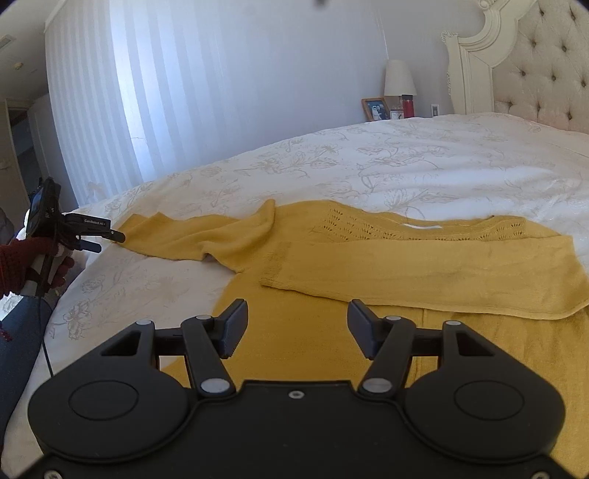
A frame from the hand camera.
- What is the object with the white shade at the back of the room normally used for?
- Lighting the room
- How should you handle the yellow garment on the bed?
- Grip it gently and lift it slowly so the fabric doesn't stretch or snag.
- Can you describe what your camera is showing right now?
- A mustard-yellow garment is spread out on a bed with a pale patterned cover, with my black gripper in the foreground and a person at the left holding another gripper device near one end of the garment.
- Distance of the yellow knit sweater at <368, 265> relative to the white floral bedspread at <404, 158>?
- 36.8 cm
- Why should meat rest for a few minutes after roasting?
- Resting helps the meat hold on to its juices when it is cut.
